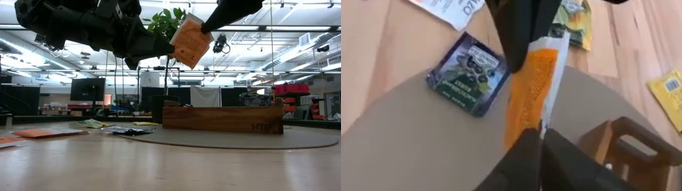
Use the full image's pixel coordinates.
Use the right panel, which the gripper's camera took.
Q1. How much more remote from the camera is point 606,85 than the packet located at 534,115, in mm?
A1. 234 millimetres

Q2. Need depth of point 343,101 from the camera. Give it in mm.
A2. 263 millimetres

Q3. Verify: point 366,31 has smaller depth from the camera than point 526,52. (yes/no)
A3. no

